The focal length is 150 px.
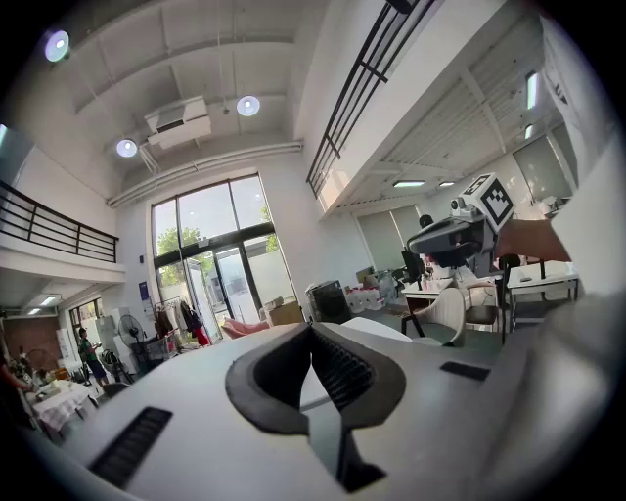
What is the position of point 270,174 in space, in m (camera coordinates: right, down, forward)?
(-1.135, -2.271, 4.001)

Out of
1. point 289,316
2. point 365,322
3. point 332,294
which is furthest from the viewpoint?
point 332,294

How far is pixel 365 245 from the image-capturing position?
13.950 ft

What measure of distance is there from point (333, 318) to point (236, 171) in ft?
15.206

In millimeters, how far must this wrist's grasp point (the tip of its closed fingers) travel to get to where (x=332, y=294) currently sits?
2853

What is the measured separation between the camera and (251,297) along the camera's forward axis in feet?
11.522

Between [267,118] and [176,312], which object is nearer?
[176,312]

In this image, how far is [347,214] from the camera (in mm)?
4315

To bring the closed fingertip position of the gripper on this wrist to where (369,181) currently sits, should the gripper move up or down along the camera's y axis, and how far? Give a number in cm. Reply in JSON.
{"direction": "up", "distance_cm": 161.7}

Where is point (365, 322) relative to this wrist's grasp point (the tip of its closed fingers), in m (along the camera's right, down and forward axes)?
(0.411, 0.475, 0.887)

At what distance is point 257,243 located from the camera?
3.808 m

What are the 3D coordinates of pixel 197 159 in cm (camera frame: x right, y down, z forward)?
(-325.0, -269.5, 326.4)

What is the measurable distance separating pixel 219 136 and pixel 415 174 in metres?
5.782

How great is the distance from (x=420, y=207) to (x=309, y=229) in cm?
509.2

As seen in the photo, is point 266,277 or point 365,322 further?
point 266,277

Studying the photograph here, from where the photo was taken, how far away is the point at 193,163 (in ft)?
9.841

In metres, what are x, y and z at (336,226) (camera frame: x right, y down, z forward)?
(0.802, -0.716, 4.150)

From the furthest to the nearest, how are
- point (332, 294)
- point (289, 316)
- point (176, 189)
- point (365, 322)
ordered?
1. point (176, 189)
2. point (332, 294)
3. point (289, 316)
4. point (365, 322)

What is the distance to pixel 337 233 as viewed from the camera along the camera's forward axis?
13.500 ft

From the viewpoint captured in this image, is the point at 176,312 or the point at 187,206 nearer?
the point at 176,312

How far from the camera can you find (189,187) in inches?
136.30

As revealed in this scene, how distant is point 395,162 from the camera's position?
2.435 meters

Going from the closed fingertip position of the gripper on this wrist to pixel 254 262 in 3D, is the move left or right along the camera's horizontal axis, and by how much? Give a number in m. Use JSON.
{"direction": "left", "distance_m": 1.412}

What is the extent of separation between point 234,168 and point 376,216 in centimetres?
472.6

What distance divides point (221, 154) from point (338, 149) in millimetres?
3108

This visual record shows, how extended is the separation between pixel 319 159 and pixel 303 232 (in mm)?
1912

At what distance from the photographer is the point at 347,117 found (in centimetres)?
198.5
